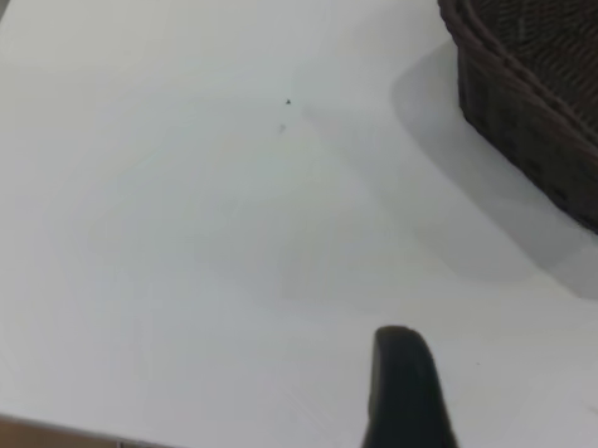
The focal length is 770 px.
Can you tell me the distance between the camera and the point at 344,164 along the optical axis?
19.43 inches

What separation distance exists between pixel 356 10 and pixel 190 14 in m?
0.119

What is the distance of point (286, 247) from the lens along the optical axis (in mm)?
466

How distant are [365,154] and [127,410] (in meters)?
0.215

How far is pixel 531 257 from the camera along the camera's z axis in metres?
0.466

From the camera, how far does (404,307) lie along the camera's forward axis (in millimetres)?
449

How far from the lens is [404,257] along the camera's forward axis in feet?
1.523

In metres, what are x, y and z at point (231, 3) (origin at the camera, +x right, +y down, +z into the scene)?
(-0.049, -0.160, 0.555)

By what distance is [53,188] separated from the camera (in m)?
0.482

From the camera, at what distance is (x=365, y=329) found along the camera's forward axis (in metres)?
0.442

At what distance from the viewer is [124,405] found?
419mm

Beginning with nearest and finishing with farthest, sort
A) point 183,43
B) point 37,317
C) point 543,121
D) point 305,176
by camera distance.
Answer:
1. point 543,121
2. point 37,317
3. point 305,176
4. point 183,43

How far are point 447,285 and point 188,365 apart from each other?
157mm

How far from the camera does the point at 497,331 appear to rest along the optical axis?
44.4cm

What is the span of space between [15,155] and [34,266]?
82 mm

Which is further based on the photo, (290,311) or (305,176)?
(305,176)

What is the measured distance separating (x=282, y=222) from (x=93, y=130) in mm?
142

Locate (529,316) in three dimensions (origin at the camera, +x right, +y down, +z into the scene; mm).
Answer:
(131, 53, 448)

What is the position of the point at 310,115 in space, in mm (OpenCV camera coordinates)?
(8, -73, 511)

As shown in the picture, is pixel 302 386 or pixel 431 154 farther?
pixel 431 154

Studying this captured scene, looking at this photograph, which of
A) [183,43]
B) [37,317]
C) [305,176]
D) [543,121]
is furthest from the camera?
[183,43]

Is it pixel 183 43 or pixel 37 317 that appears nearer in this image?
pixel 37 317

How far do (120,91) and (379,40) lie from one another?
0.183 meters
